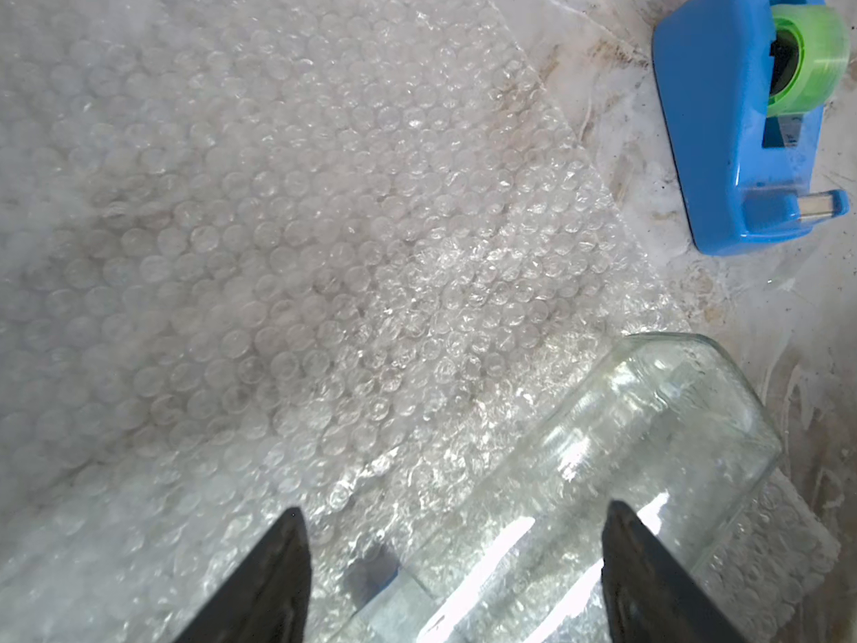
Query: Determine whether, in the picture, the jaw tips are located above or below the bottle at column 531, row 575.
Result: In the picture, the jaw tips are above the bottle at column 531, row 575.
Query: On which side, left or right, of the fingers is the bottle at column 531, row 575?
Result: Going by the photo, right.
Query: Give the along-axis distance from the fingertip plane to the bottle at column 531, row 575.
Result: Around 2.0 in to go.
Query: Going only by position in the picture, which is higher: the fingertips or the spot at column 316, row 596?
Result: The fingertips are higher in the picture.
